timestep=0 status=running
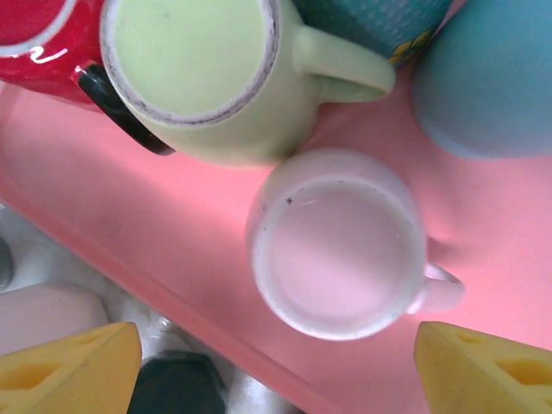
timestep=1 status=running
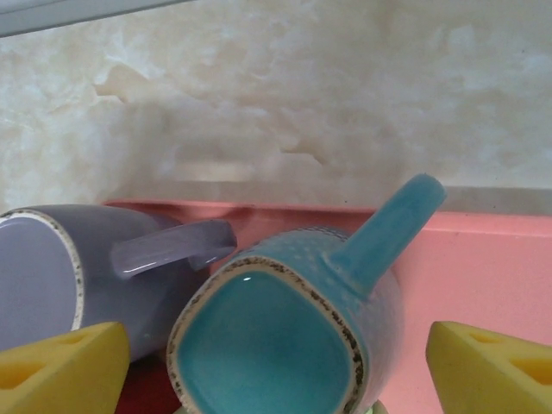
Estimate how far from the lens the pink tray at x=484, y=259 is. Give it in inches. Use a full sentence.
The distance between the lens and the pink tray at x=484, y=259 is 6.5 inches.

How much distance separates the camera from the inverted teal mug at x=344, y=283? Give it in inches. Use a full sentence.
From the viewpoint of this photo, the inverted teal mug at x=344, y=283 is 3.6 inches away.

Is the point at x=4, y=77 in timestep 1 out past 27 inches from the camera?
no

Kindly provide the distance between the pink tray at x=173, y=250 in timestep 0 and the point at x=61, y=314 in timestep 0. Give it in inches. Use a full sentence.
The estimated distance from the point at x=61, y=314 in timestep 0 to the pink tray at x=173, y=250 in timestep 0 is 2.8 inches.

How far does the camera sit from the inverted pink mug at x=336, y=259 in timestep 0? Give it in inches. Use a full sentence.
The z-distance from the camera to the inverted pink mug at x=336, y=259 in timestep 0 is 4.5 inches.

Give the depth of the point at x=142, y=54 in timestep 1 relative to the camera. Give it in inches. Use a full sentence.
The point at x=142, y=54 in timestep 1 sits 9.7 inches from the camera.

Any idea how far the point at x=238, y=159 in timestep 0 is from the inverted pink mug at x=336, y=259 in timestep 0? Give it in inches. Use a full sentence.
The straight-line distance between the point at x=238, y=159 in timestep 0 and the inverted pink mug at x=336, y=259 in timestep 0 is 2.3 inches.

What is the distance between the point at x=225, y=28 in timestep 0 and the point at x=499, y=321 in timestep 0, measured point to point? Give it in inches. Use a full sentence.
As the crow flies, the point at x=225, y=28 in timestep 0 to the point at x=499, y=321 in timestep 0 is 8.5 inches.

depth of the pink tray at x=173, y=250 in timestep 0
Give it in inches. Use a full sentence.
The camera is separated from the pink tray at x=173, y=250 in timestep 0 by 8.7 inches.

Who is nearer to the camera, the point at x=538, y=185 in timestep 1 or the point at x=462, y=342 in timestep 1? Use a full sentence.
Of the point at x=538, y=185 in timestep 1 and the point at x=462, y=342 in timestep 1, the one in front from the camera's view is the point at x=462, y=342 in timestep 1.

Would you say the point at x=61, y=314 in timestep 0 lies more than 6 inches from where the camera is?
yes

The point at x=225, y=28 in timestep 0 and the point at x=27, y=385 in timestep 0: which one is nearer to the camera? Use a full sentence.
In the depth comparison of the point at x=225, y=28 in timestep 0 and the point at x=27, y=385 in timestep 0, the closer one is the point at x=27, y=385 in timestep 0.

